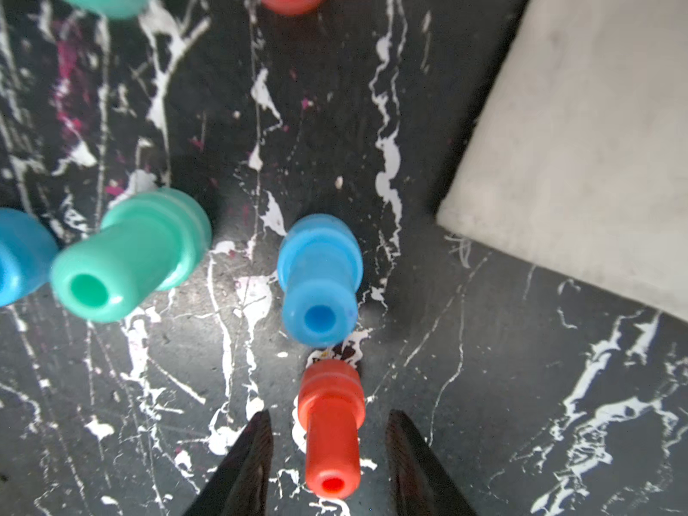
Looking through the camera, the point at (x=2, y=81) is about 0.08 m away.
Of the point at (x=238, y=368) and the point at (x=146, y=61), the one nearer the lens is the point at (x=146, y=61).
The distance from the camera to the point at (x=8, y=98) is 0.08 m.
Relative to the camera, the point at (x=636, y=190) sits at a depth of 0.09 m.
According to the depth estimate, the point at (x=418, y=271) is 0.11 m from the camera.
